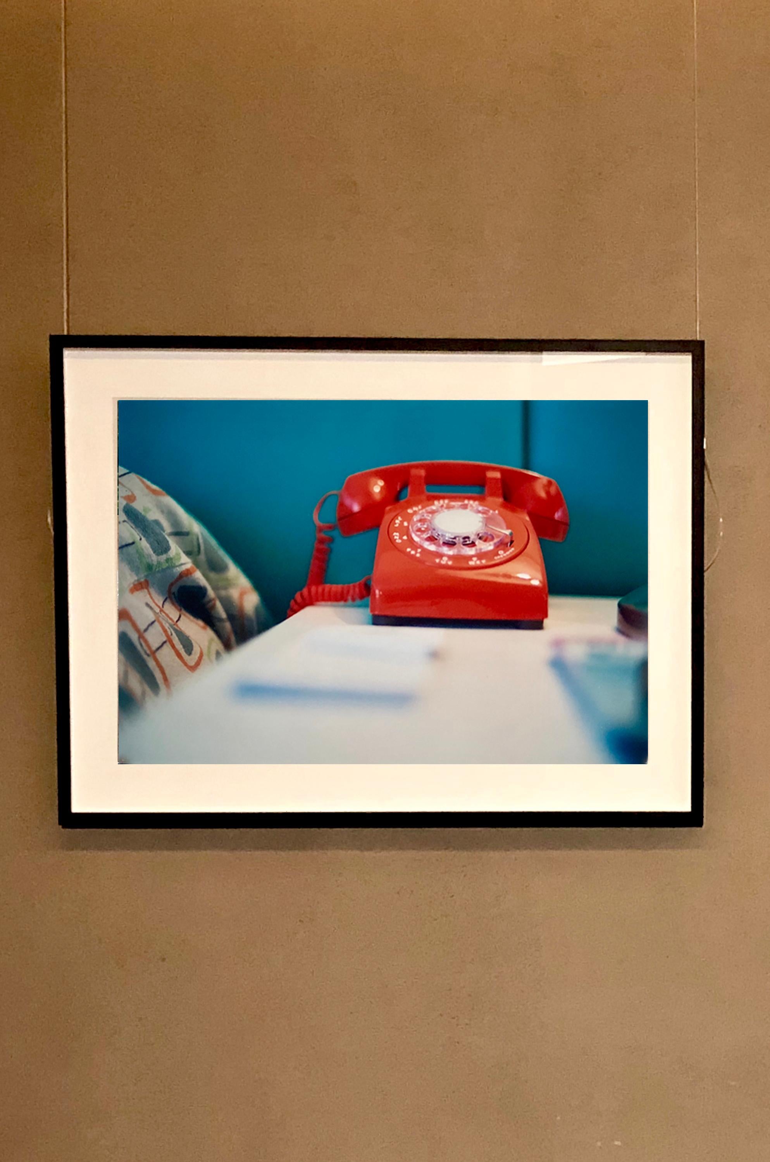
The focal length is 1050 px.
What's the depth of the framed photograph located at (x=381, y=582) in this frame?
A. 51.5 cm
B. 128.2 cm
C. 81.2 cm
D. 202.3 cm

B. 128.2 cm

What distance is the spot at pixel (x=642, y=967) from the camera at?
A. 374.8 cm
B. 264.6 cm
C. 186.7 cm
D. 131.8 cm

D. 131.8 cm

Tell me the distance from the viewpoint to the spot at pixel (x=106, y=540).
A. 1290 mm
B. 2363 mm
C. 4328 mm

A. 1290 mm

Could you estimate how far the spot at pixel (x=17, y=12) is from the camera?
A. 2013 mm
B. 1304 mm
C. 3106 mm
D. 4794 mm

B. 1304 mm

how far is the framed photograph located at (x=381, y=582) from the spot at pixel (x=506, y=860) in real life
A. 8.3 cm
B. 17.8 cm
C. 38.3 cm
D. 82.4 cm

C. 38.3 cm

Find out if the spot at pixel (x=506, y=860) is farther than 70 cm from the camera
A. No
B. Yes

B. Yes

